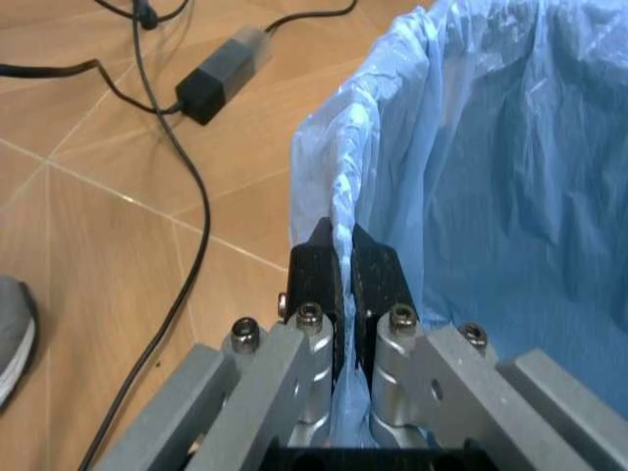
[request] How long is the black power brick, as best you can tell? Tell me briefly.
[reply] Maybe 185 millimetres.
